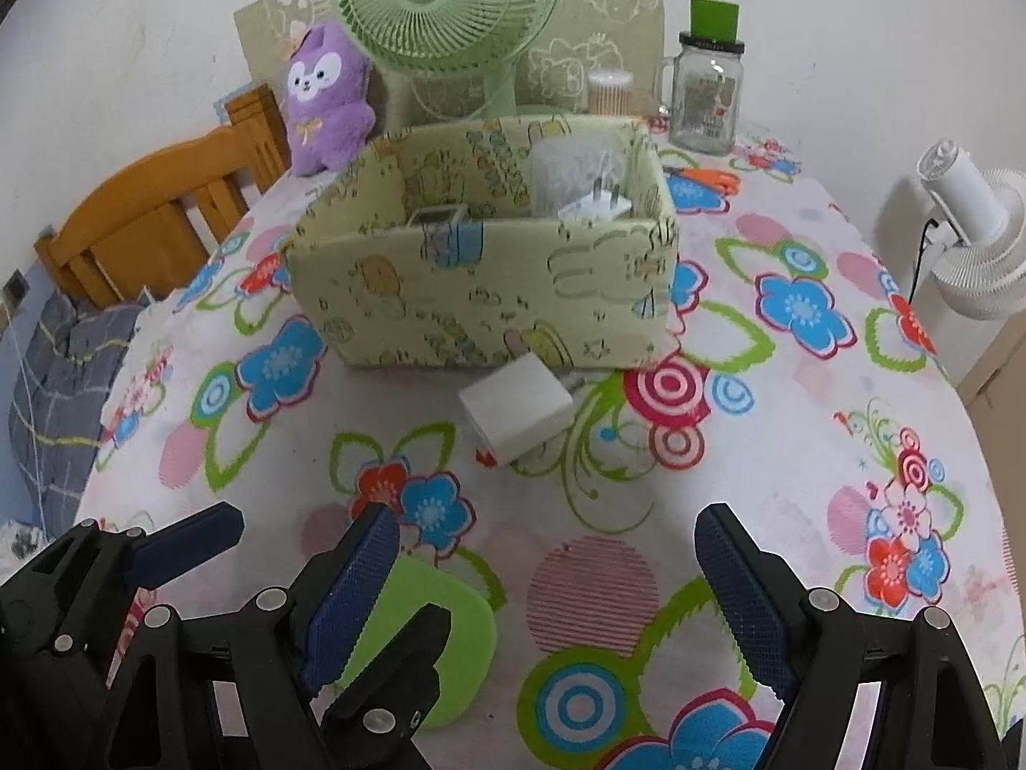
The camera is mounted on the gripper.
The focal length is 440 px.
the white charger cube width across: 47 mm
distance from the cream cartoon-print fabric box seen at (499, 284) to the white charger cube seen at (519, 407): 59 mm
